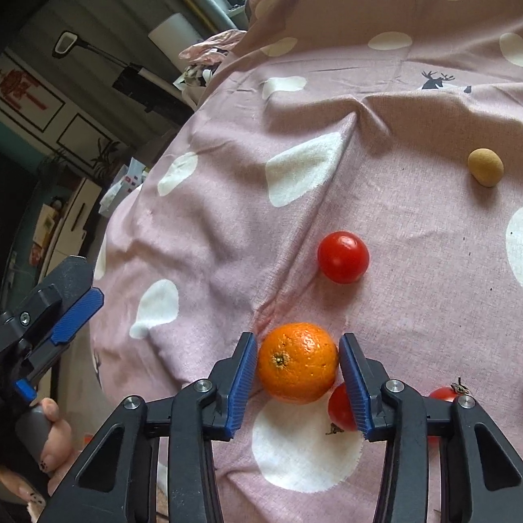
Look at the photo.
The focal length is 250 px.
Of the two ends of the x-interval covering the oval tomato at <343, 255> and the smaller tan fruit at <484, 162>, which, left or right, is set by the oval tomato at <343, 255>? left
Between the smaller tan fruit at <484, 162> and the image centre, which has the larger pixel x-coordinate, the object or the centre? the object
